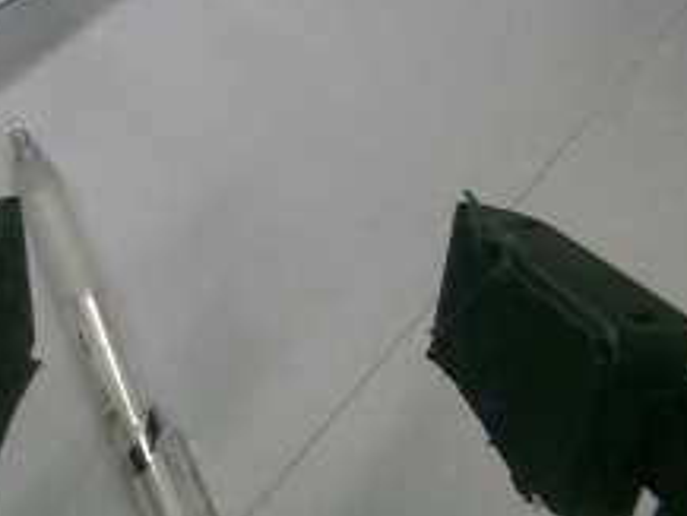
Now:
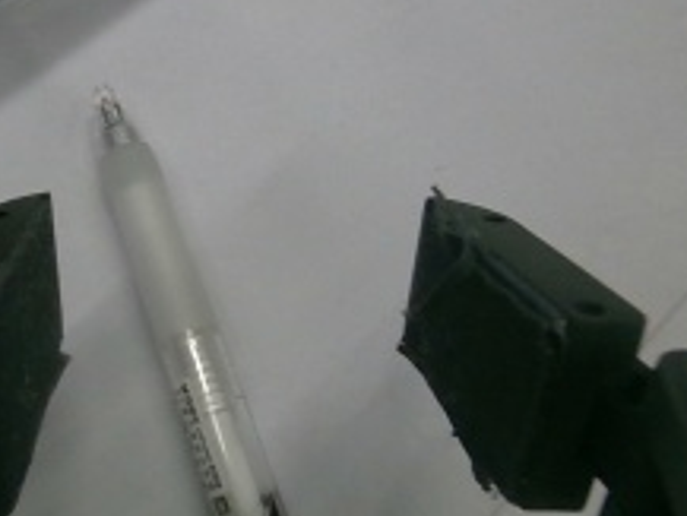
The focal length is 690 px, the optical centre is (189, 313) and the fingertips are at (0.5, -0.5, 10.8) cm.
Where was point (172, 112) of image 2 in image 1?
[70, 136]
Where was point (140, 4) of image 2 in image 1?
[43, 58]
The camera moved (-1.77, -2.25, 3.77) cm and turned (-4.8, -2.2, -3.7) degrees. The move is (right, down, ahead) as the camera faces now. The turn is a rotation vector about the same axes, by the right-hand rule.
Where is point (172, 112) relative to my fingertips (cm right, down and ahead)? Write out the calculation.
Match in image 1: (70, 136)
Lens distortion: small
Without the rotation = (70, 136) rotated by (4.8, 2.2, 3.7) degrees = (108, 67)
Shift in x = 108 − 172 = -64 px
Pixels from centre = 108 − 189 = -81 px
Depth = (focal length × move right − pixels from centre × move ahead) / shift = (690 × (-1.77) − (-81) × 3.77) / (-64) = (-1221.3 − (-305.37)) / (-64) = -915.93 / (-64) = 14.3 cm
Right of the camera = (x − centre x) × depth / focal length = (172 − 189) × 14.3 / 690 = -0.4 cm
Down from the camera = (y − centre y) × depth / focal length = (112 − 313) × 14.3 / 690 = -4.2 cm
Offset = (right, down, depth) − fingertips = (-0.4, -4.2, 14.3) − (0.5, -0.5, 10.8) = (-0.9, -3.7, 3.5) cm
Between the fingers? no
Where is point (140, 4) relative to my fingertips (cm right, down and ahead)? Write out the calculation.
Match in image 1: (43, 58)
Lens distortion: small
Without the rotation = (43, 58) rotated by (4.8, 2.2, 3.7) degrees = (85, -16)
Shift in x = 85 − 140 = -55 px
Pixels from centre = 85 − 189 = -104 px
Depth = (focal length × move right − pixels from centre × move ahead) / shift = (690 × (-1.77) − (-104) × 3.77) / (-55) = (-1221.3 − (-392.08)) / (-55) = -829.22 / (-55) = 15.1 cm
Right of the camera = (x − centre x) × depth / focal length = (140 − 189) × 15.1 / 690 = -1.1 cm
Down from the camera = (y − centre y) × depth / focal length = (4 − 313) × 15.1 / 690 = -6.8 cm
Offset = (right, down, depth) − fingertips = (-1.1, -6.8, 15.1) − (0.5, -0.5, 10.8) = (-1.6, -6.3, 4.3) cm
Between the fingers? no
